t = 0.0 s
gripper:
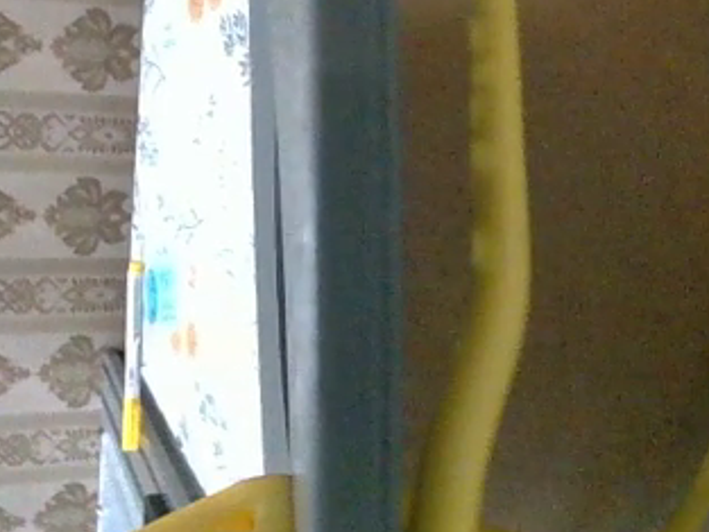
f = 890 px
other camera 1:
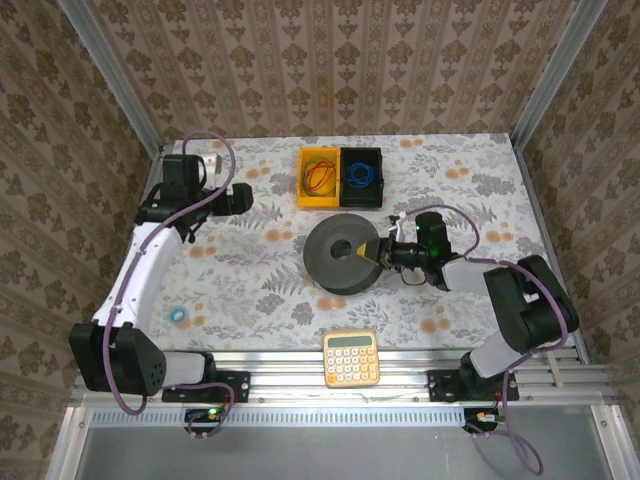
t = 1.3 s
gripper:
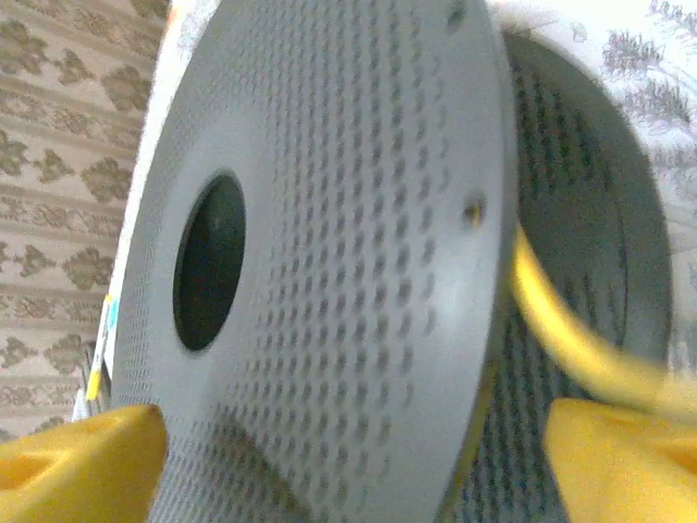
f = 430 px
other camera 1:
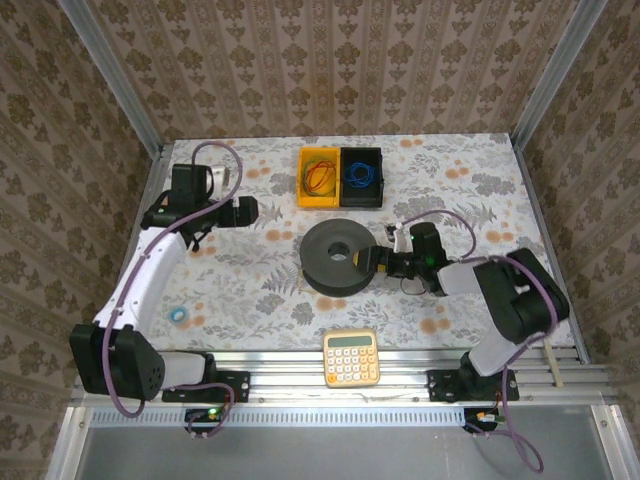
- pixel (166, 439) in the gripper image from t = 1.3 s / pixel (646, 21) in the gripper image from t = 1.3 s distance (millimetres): 151
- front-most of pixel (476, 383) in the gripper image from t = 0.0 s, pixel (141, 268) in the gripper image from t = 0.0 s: pixel (476, 383) in the gripper image from t = 0.0 s
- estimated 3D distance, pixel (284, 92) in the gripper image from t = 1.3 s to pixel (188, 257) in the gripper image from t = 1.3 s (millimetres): 74
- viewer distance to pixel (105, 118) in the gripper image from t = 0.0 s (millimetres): 730
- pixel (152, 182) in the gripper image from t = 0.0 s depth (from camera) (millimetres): 608
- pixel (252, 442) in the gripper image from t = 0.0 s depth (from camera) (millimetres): 423
